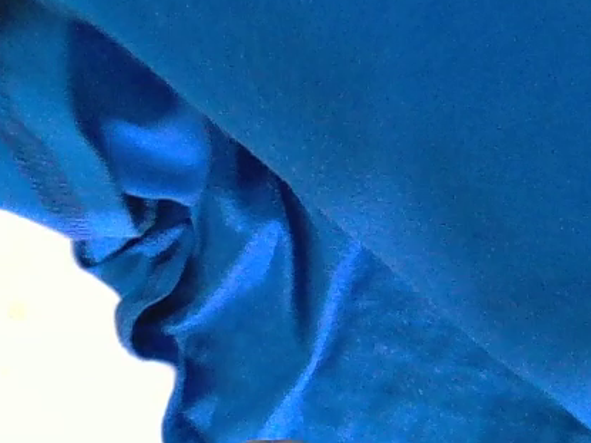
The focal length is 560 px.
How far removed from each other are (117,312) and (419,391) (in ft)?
0.44

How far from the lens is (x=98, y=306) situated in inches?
11.58

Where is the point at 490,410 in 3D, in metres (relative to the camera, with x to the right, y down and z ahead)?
(0.059, 0.057, 0.167)

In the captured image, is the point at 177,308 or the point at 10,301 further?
the point at 10,301

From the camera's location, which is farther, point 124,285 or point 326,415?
point 124,285

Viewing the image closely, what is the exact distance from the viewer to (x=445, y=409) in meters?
0.17

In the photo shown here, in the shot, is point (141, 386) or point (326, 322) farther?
point (141, 386)

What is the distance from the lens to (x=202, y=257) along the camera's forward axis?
9.67 inches

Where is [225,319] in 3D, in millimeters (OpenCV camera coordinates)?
(-30, 42, 234)

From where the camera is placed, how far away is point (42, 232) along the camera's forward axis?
345 mm

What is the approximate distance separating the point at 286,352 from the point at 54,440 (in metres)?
0.17

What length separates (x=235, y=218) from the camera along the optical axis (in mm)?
226

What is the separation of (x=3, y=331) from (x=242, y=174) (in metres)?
0.23

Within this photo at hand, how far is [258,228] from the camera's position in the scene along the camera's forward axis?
222mm

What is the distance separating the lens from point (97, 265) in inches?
10.41

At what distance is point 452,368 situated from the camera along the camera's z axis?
0.581 feet

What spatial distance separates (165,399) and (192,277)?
59mm

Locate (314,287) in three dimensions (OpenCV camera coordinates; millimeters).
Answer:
(7, 24, 208)

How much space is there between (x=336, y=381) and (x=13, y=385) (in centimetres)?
23.4

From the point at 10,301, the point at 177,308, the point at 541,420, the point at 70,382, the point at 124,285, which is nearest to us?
the point at 541,420

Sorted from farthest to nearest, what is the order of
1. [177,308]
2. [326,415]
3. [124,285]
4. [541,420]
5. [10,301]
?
[10,301] → [124,285] → [177,308] → [326,415] → [541,420]

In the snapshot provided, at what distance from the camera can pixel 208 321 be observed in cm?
23.7

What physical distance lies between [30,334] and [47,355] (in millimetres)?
25
